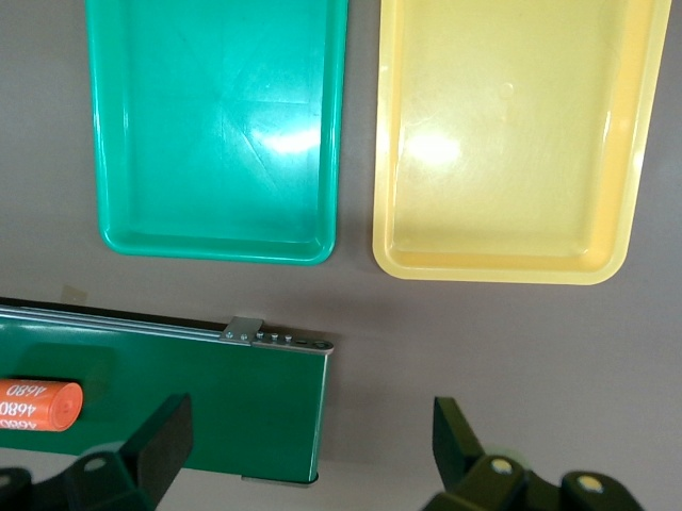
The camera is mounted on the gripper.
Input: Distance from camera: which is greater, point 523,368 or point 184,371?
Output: Point 523,368
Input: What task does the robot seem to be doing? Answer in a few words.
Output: Moving or sorting objects
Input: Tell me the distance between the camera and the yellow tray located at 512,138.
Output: ~430 millimetres
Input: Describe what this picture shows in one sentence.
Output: Two black gripper fingers are seen over a grey surface with a green tray, a yellow tray, and a dark green conveyor-like platform carrying an orange cylinder.
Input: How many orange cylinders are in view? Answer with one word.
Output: One
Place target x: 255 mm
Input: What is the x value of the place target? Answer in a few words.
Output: 255 mm
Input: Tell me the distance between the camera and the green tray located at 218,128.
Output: ~438 millimetres
